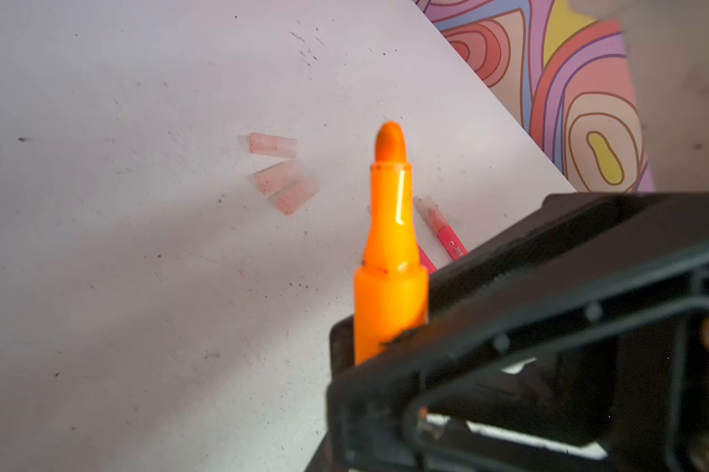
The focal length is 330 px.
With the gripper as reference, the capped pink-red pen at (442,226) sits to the right.
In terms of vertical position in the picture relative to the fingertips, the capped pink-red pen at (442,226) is further up.
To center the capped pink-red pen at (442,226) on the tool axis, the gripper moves 4.8 cm right and 3.7 cm down.
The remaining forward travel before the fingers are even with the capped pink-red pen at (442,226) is 23.5 cm.
